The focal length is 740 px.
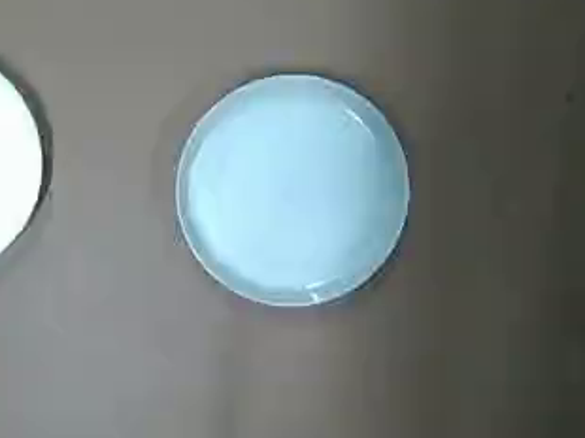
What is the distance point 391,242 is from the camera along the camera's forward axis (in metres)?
0.598

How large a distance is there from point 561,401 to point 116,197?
41.2 centimetres

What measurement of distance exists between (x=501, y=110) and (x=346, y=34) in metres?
0.138

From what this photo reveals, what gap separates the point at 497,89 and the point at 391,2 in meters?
0.109

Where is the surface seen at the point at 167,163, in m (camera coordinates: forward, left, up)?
(0.597, 0.104, 0.046)

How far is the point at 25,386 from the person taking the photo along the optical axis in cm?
61.0

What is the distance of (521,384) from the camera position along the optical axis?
2.089 feet

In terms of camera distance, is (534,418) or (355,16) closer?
(355,16)

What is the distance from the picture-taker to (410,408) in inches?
24.93

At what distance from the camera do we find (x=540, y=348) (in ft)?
2.082

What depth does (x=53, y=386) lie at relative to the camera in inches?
24.06

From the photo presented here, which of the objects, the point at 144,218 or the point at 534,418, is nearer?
the point at 144,218

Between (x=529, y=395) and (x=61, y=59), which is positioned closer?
(x=61, y=59)

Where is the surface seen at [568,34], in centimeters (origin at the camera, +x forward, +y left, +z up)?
(60.8, -21.5, 14.5)

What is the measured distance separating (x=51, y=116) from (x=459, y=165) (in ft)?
1.098

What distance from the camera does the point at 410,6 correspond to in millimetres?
597

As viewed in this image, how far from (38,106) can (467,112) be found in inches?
13.68

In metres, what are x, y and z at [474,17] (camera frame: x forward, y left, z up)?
(0.601, -0.142, 0.158)

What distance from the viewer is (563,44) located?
60.8 centimetres

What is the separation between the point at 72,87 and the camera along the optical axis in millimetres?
585

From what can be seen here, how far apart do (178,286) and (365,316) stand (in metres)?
0.158
